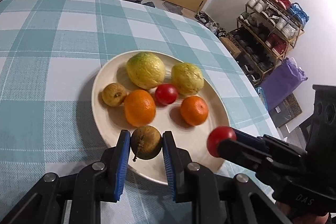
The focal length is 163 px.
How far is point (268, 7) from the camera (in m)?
1.315
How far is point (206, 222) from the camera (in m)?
0.042
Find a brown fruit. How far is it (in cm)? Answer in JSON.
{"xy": [146, 146], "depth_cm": 11.5}
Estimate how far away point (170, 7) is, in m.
2.221
